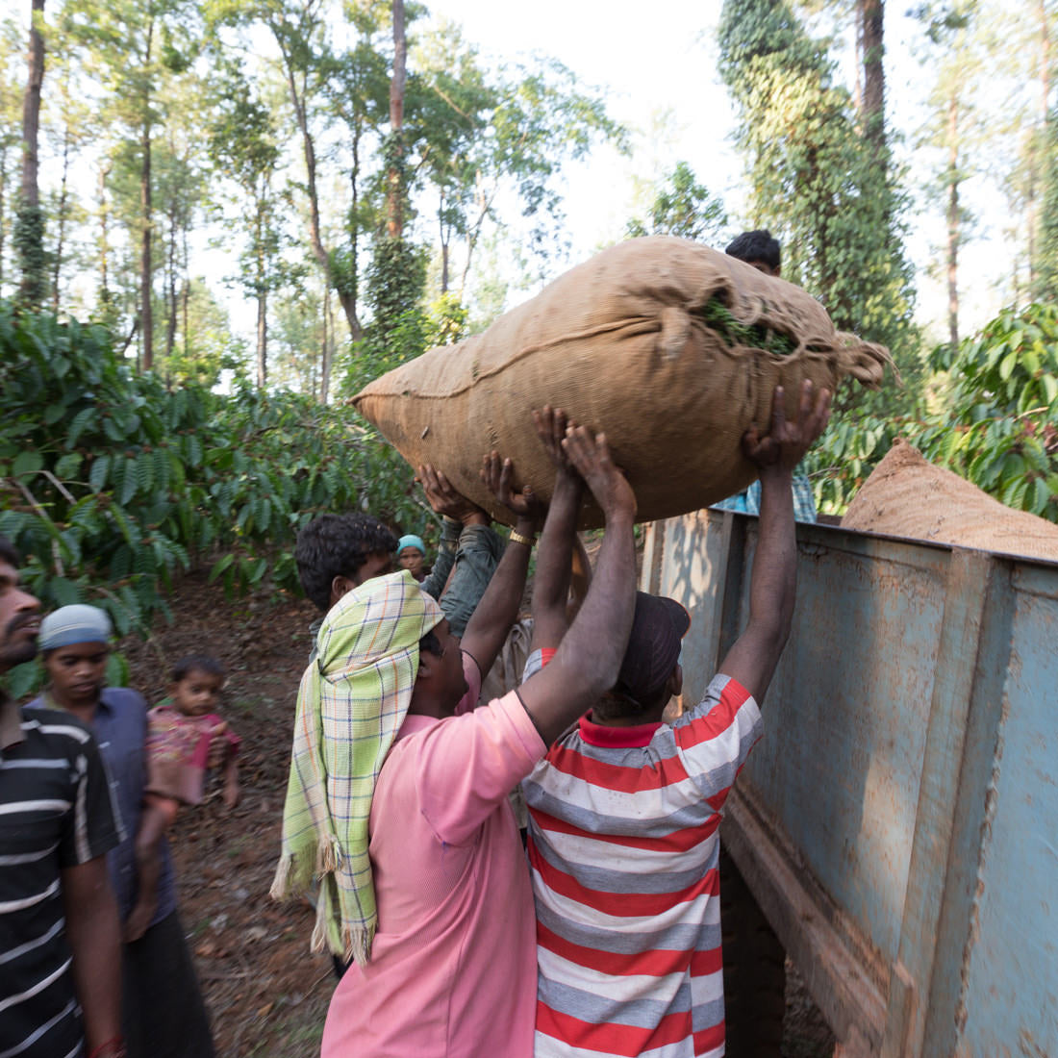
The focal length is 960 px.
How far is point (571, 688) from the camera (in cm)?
157.7
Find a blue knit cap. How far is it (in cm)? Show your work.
Pixel: (74, 627)
Opposite edges: (37, 637), (109, 620)
Span in pixels = sqrt((109 - 37)^2 + (637 - 620)^2) = 74 px
Actual span ≈ 19.8 cm
Distance from the camera = focal length * actual span / span in pixels = 960 * 19.8 / 74 = 256.9 cm
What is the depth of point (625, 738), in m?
1.721
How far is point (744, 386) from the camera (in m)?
1.728
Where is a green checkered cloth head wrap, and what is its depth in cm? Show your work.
Pixel: (348, 751)
Opposite edges: (314, 948), (380, 577)
Span in pixels = sqrt((380 - 314)^2 + (948 - 577)^2) = 377 px
Actual span ≈ 66.4 cm
Distance from the camera = focal length * actual span / span in pixels = 960 * 66.4 / 377 = 169.1 cm
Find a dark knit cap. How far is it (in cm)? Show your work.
Pixel: (652, 646)
Opposite edges: (636, 700), (666, 598)
Span in pixels = sqrt((666 - 636)^2 + (700 - 598)^2) = 106 px
Actual span ≈ 19.4 cm
Distance from the camera = focal length * actual span / span in pixels = 960 * 19.4 / 106 = 175.7 cm
